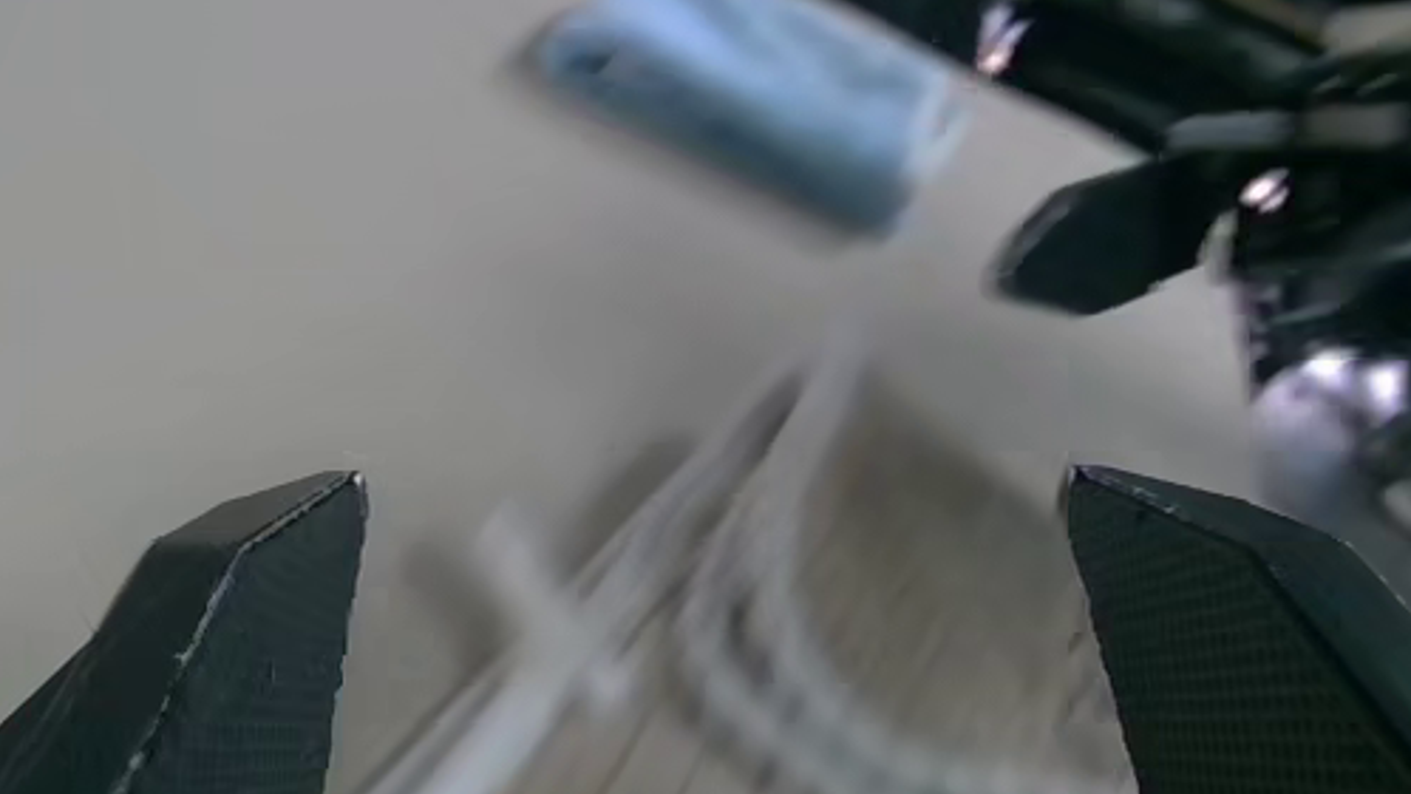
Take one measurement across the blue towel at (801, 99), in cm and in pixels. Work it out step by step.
Real size ~ 14.9 cm
Edge pixels: (593, 0), (938, 165)
Size in pixels = sqrt((938 - 593)**2 + (165 - 0)**2) = 382 px
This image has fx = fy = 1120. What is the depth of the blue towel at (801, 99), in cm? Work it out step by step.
Depth = focal length * real size / size in pixels = 1120 * 14.9 / 382 = 43.7 cm
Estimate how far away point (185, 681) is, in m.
0.065
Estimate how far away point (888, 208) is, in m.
0.429
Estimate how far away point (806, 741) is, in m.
0.210
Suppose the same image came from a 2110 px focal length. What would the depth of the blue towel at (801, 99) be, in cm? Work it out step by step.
Depth = focal length * real size / size in pixels = 2110 * 14.9 / 382 = 82.3 cm
